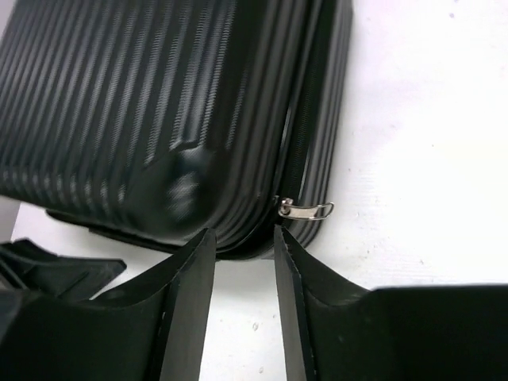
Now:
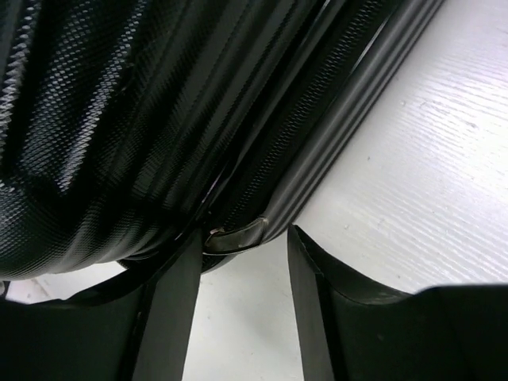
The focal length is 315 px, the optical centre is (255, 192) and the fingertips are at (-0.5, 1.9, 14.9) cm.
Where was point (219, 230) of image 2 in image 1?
[285, 198]
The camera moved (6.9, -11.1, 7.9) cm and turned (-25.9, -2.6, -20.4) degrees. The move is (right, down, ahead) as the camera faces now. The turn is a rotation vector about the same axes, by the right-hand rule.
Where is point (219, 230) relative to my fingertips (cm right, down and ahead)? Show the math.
In image 1: (285, 198)
Lens distortion: small
Without the rotation = (285, 198) rotated by (25.9, 2.6, 20.4) degrees = (326, 64)
Parallax in y = 64 - 230 = -166 px
Pixels from centre = 64 - 192 = -128 px
Depth = (focal length × move down - pixels from centre × move ahead) / parallax = (315 × (-11.1) - (-128) × 7.9) / (-166) = (-3496.5 - (-1011.2)) / (-166) = -2485.3 / (-166) = 15.0 cm
Right of the camera = (x - centre x) × depth / focal length = (219 - 255) × 15.0 / 315 = -1.7 cm
Down from the camera = (y - centre y) × depth / focal length = (230 - 192) × 15.0 / 315 = 1.8 cm
From the fingertips = (right, down, depth) - fingertips = (-1.7, 1.8, 15.0) - (-0.5, 1.9, 14.9) = (-1.2, -0.1, 0.1) cm
Between the fingers? yes
